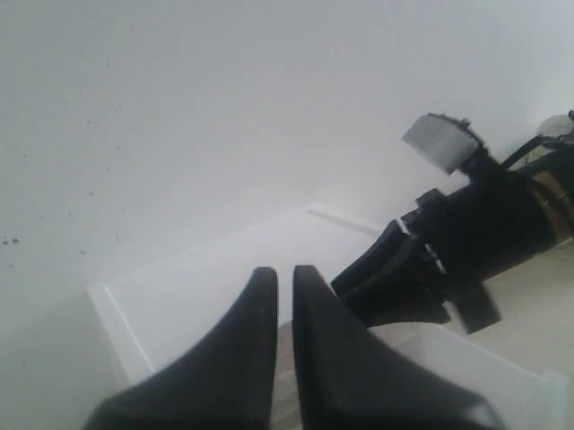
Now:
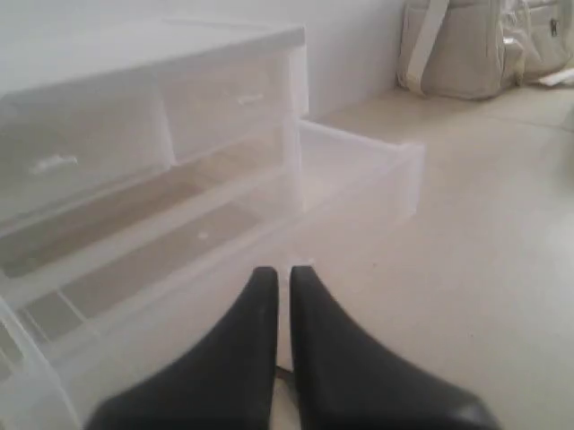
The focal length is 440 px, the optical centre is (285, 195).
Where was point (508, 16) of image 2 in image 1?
out of view
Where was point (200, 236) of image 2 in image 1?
hidden
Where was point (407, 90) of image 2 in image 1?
hidden
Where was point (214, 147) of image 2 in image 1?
hidden
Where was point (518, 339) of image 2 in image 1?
out of view
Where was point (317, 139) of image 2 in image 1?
[444, 337]
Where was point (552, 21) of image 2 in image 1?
out of view
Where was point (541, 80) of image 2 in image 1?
out of view
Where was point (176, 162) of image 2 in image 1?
hidden
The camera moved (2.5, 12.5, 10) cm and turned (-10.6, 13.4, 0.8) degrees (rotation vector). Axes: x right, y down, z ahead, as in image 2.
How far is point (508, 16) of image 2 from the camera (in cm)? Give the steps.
Match in image 1: out of view, so can't triangulate
Depth by eye: about 83.9 cm
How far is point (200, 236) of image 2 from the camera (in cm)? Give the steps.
Match in image 1: hidden, so can't triangulate
Depth by eye: about 53.6 cm
